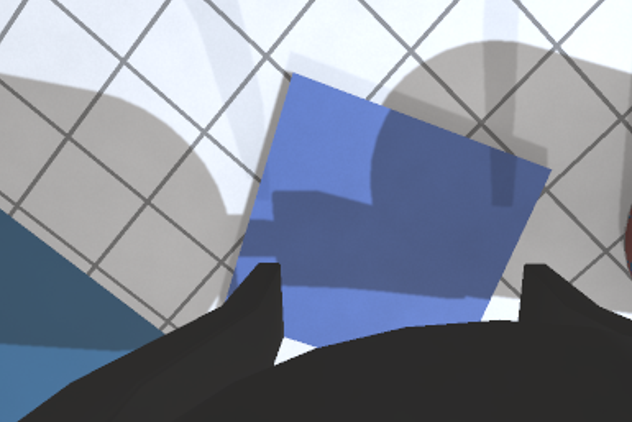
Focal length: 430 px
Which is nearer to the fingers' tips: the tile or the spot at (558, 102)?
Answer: The tile.
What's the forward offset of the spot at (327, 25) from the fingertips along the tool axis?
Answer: 28 millimetres.
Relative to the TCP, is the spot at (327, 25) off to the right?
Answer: No.
